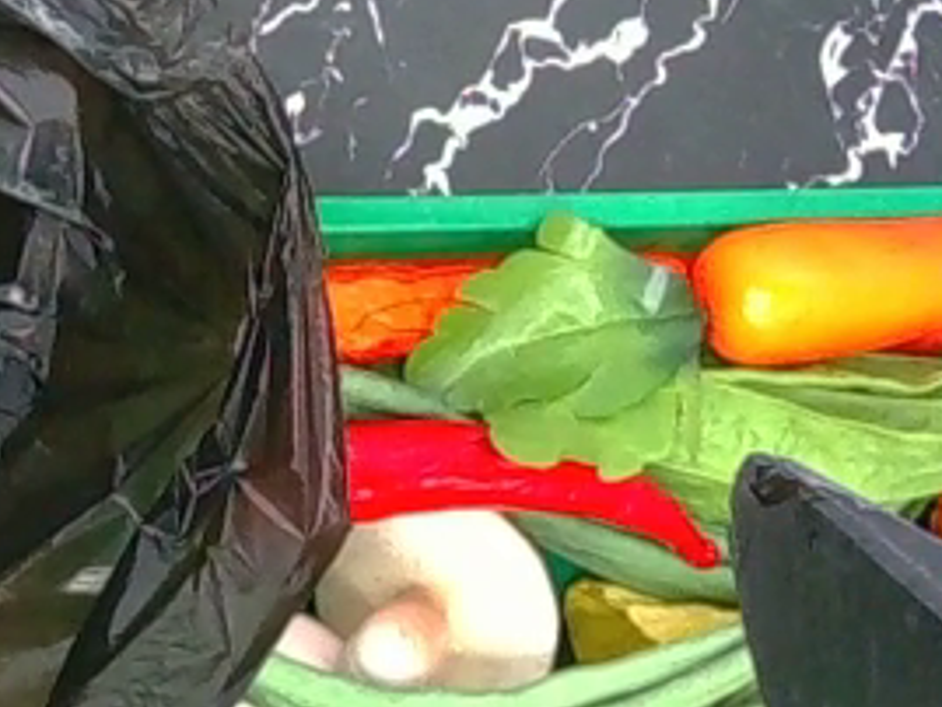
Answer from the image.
Query: Which half of the frame is the worse place to drop a tool that must not touch the carrot at (x=807, y=292), left or right?
Result: Right
Query: Is the carrot at (x=807, y=292)'s center x pixel coordinate greater than the leaf at (x=579, y=327)'s?
Result: Yes
